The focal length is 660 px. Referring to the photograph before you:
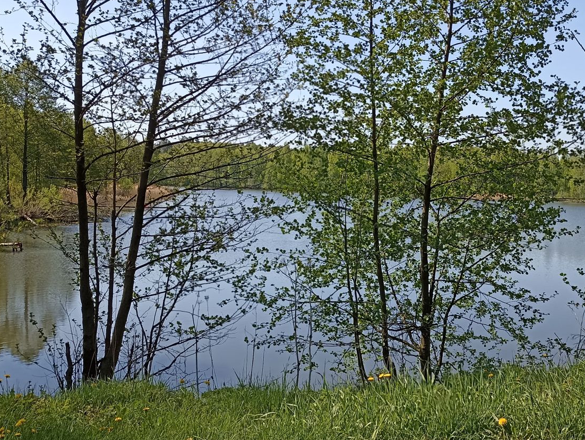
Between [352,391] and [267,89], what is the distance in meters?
4.77

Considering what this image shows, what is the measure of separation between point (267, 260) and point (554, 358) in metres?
4.45

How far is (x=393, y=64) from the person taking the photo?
8863 millimetres

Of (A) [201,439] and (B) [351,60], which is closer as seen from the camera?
(A) [201,439]

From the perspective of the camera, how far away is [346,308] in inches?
374

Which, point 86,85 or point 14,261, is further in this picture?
point 14,261

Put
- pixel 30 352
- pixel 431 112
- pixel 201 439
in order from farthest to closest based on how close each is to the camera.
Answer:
pixel 30 352 > pixel 431 112 > pixel 201 439

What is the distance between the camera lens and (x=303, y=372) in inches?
456

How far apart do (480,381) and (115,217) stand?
597cm

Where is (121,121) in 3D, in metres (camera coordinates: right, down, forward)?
(-2.33, -1.36, 9.47)

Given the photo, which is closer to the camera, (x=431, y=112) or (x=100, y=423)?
(x=100, y=423)

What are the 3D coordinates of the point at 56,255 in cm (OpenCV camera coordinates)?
(-984, 150, 2905)

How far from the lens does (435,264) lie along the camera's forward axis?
8.96 m

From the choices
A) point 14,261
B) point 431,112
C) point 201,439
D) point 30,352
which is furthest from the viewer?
point 14,261

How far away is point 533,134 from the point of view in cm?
857

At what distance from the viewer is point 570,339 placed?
12115 millimetres

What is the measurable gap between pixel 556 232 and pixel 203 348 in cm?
647

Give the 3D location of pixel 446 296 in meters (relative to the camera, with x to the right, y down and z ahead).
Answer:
(2.24, 1.12, 9.32)

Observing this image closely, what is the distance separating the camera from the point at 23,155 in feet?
101

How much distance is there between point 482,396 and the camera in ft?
17.5

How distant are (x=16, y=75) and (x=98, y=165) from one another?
1.49 metres

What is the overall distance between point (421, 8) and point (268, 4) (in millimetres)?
2173

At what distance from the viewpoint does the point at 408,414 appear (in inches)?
201
